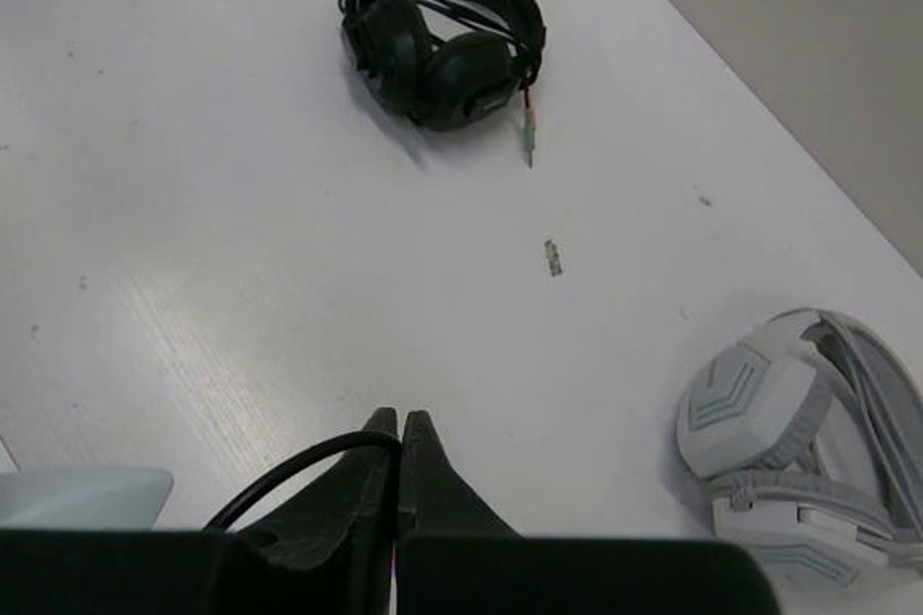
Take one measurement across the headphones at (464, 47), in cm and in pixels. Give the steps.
Real size ≈ 16.0 cm
Endpoints: (348, 47), (542, 47)
Size in the image = 542 - 348 = 194 px
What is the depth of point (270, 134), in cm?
47.8
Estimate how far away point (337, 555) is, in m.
0.068
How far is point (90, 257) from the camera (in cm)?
41.5
